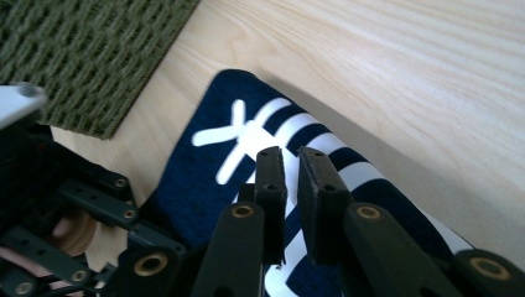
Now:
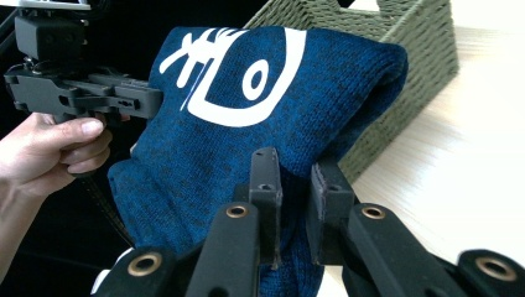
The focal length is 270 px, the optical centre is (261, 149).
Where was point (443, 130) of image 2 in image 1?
out of view
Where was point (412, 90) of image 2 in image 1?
out of view
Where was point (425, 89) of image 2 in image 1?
out of view
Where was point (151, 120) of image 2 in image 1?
moved
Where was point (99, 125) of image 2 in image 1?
out of view
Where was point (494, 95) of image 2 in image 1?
out of view
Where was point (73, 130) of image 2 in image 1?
out of view
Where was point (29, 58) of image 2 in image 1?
out of view
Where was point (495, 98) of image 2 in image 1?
out of view
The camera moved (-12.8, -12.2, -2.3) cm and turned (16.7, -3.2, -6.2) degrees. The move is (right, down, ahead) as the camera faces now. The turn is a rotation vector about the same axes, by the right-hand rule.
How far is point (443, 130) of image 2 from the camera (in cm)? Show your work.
Same point in image 1: out of view, so can't triangulate
Depth by eye: about 28.8 cm
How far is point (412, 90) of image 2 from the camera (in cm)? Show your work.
Same point in image 1: out of view, so can't triangulate
Depth by eye: about 28.9 cm
